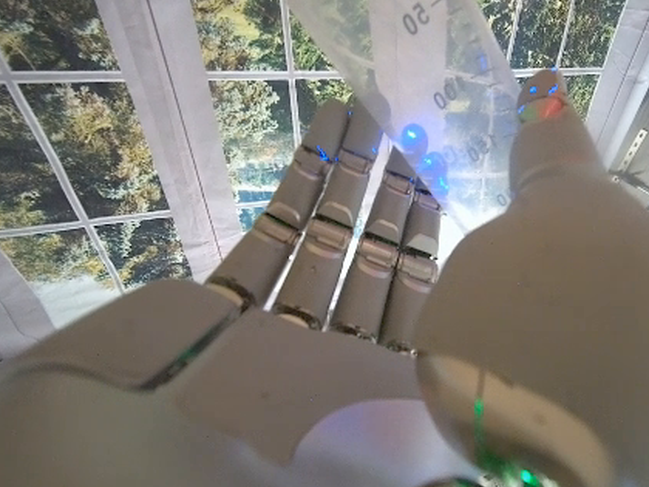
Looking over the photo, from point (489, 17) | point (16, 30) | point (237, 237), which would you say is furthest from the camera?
point (237, 237)

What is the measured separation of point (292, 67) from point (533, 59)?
44.5 centimetres

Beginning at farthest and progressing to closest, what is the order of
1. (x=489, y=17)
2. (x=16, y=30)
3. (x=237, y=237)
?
(x=237, y=237) > (x=489, y=17) > (x=16, y=30)

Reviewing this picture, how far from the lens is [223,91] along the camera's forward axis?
0.544 metres

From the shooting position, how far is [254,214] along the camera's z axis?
66.3 cm

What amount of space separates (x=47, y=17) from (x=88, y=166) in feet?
0.562

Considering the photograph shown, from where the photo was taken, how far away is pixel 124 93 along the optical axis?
529 millimetres

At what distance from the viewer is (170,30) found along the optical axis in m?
0.493

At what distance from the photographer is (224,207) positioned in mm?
646

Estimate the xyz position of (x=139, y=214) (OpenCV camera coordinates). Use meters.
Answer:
(-0.286, -0.043, 0.629)

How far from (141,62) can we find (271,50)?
0.536 ft

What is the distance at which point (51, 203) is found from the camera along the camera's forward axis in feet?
1.959

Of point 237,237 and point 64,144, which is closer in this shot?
point 64,144

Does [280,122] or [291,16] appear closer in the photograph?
[291,16]

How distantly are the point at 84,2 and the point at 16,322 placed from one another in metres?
0.507

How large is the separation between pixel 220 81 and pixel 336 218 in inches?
19.38

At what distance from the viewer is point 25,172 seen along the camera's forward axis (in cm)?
56.7

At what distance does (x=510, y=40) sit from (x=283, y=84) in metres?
0.403

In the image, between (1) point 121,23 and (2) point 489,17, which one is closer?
(1) point 121,23

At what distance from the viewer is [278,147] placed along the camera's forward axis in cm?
60.1

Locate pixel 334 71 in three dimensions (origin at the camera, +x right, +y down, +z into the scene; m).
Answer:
(0.020, -0.246, 0.549)

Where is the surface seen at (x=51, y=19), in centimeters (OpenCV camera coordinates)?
(-30.3, -23.7, 47.4)

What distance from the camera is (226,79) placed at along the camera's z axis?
535 mm
